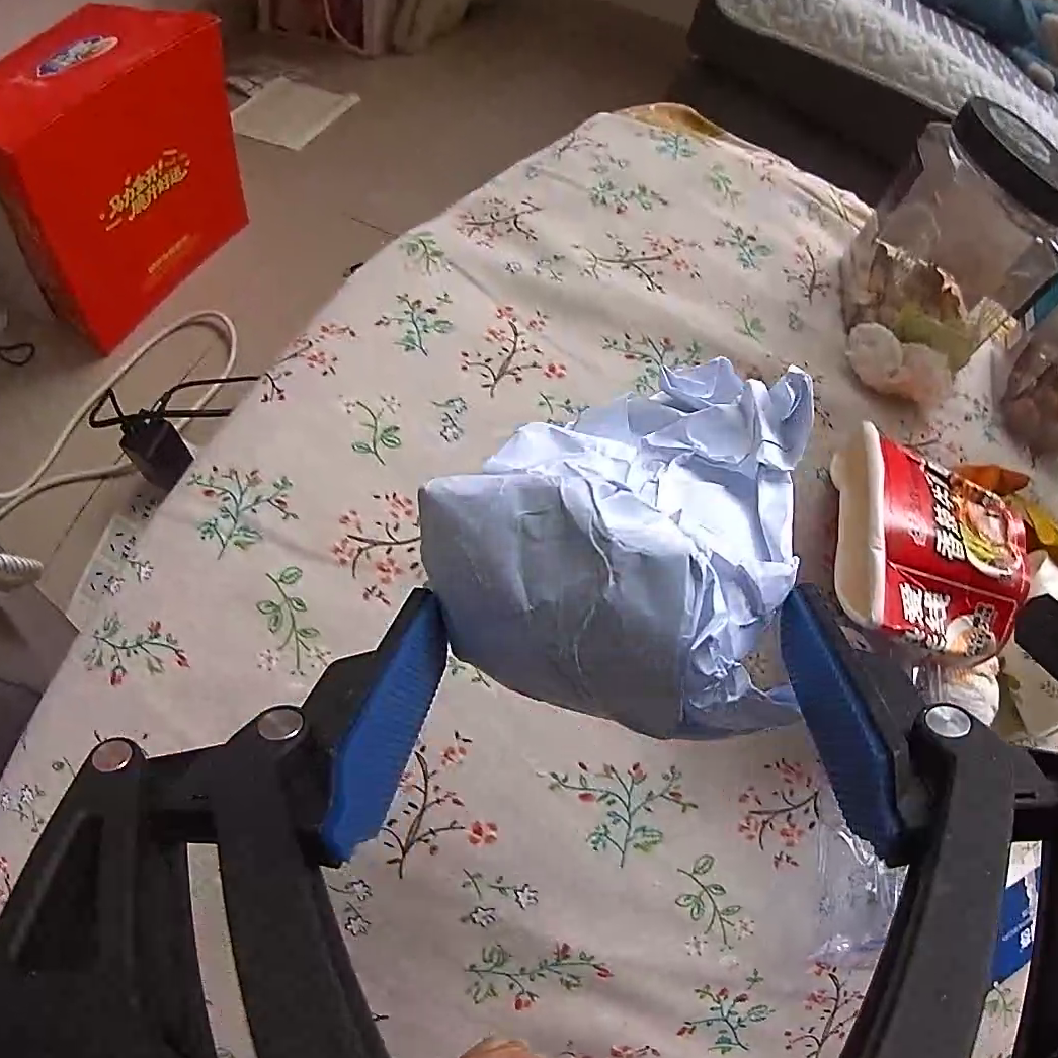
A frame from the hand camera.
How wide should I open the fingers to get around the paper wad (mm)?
70 millimeters, roughly.
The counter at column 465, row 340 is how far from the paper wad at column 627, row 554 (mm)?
They're about 233 millimeters apart.
